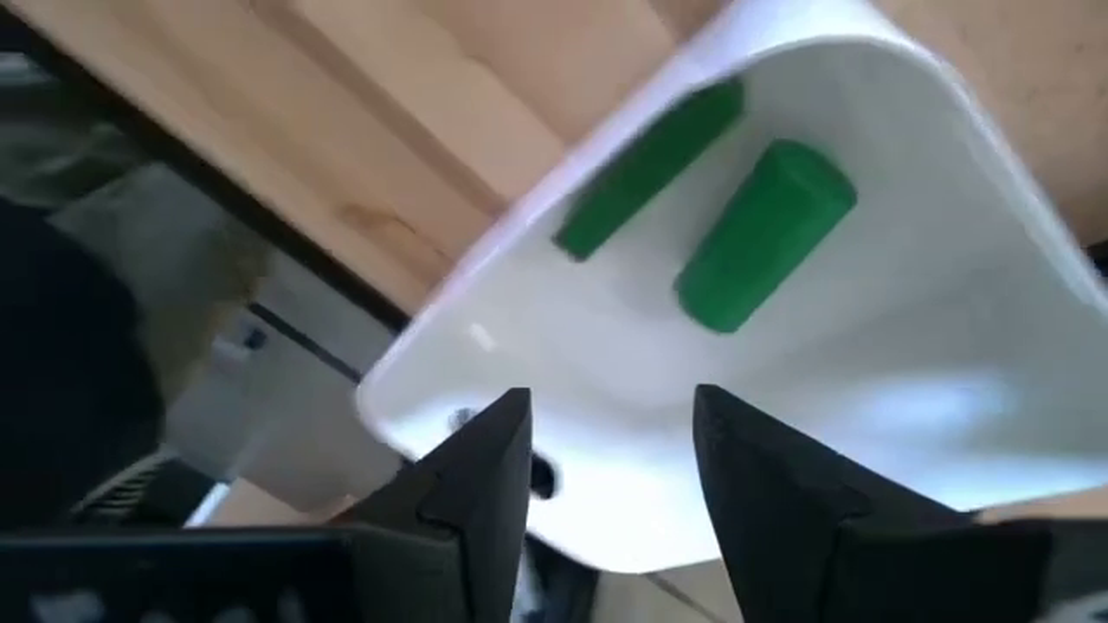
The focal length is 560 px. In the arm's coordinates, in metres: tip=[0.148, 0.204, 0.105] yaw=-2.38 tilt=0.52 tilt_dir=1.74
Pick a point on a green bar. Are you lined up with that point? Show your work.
Green bar: pixel (793, 199)
Going straight down, the gripper lands at: (690, 177)
Error right in the image ≈ 0.031 m
Error up in the image ≈ -0.005 m
Image right, in the arm's axes = (cos(yaw), sin(yaw)) = (cos(-2.38), sin(-2.38)) = (-0.724, -0.690)
Image up, in the arm's axes = (-sin(yaw), cos(yaw)) = (0.690, -0.724)
Move = error right · image right + error up · image up = 0.031 · (-0.724, -0.690) + (-0.005) · (0.690, -0.724) = (-0.026, -0.018) m
Target = tip + move = (0.148, 0.204) + (-0.026, -0.018) = (0.122, 0.186) m
Length of the move = √((-0.026)² + (-0.018)²) = 0.032 m
Lined up (within 0.02 m)? 0.032 ≥ 0.02, so no
